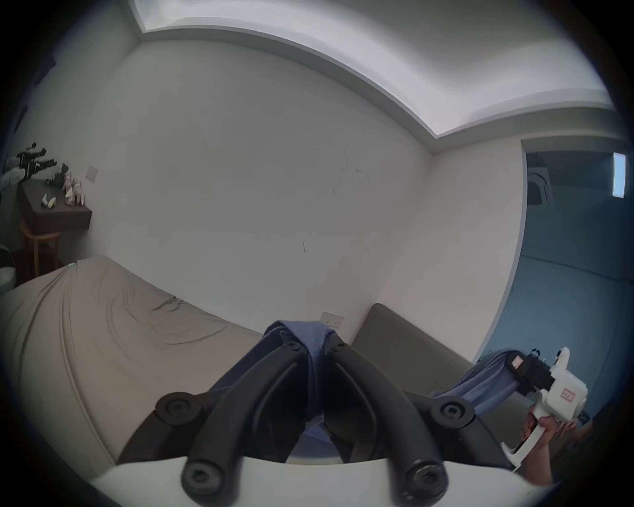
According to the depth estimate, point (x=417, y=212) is 1314 millimeters from the camera.
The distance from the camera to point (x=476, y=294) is 675 millimeters.
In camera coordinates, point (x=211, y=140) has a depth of 882 millimeters.
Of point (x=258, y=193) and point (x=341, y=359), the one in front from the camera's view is point (x=341, y=359).
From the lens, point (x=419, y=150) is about 1266 millimeters away.
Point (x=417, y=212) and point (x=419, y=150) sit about 556 millimeters from each other.
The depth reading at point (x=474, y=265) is 745 millimeters.
